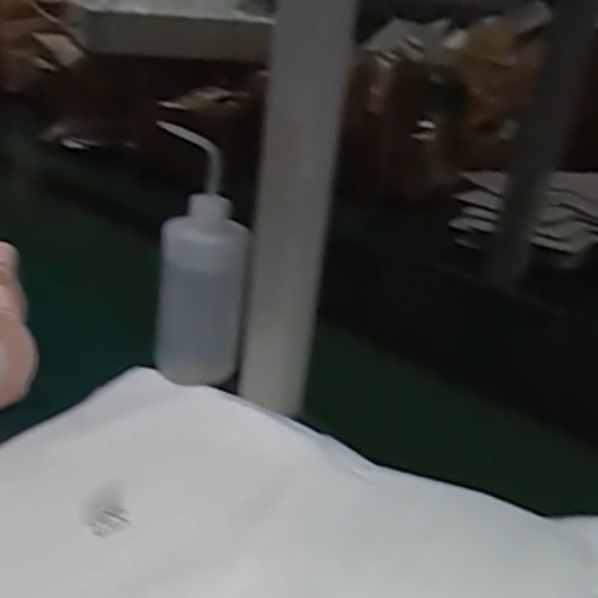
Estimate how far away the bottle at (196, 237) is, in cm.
62.4
